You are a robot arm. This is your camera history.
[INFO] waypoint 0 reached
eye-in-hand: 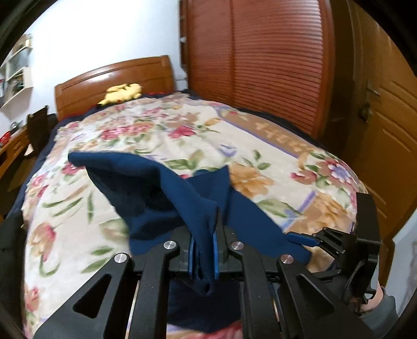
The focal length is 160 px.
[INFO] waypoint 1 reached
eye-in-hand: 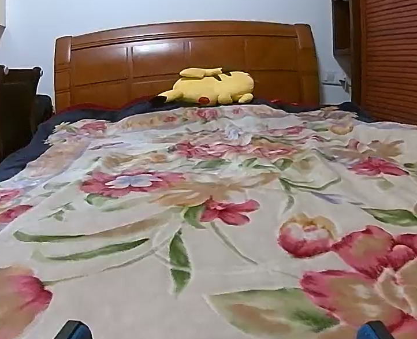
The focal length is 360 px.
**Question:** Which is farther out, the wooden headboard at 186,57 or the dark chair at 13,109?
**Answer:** the wooden headboard

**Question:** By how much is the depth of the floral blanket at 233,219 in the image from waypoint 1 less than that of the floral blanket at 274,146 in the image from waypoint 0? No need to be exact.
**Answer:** 7 centimeters

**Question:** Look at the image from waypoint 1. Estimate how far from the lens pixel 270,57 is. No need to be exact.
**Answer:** 186 centimeters

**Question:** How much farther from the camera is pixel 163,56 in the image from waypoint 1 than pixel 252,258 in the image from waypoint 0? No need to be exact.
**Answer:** 173 centimeters

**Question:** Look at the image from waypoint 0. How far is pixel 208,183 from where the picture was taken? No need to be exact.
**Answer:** 36 centimeters

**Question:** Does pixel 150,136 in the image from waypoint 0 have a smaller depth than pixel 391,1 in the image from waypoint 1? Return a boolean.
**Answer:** true

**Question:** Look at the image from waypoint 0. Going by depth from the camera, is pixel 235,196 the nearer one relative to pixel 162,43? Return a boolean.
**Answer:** true

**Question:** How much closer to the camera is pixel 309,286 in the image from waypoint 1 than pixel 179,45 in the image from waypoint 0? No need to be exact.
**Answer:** 119 centimeters

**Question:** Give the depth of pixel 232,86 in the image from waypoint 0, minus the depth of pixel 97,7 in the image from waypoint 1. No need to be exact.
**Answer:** -77 centimeters

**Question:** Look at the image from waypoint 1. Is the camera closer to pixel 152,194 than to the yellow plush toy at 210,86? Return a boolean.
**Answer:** true

